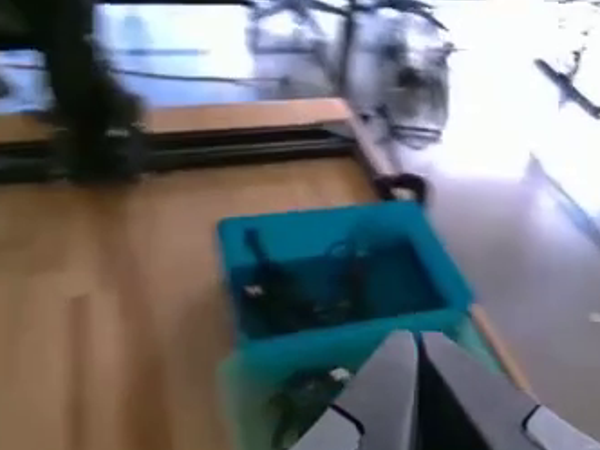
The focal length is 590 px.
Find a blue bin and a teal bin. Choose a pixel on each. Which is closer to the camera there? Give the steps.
Blue bin: pixel (306, 235), depth ≈ 71.1 cm
Teal bin: pixel (253, 380), depth ≈ 55.5 cm
Comparison: 55.5 < 71.1
Answer: teal bin
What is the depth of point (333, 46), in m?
3.343
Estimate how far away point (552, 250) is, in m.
2.279
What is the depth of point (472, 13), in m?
4.094
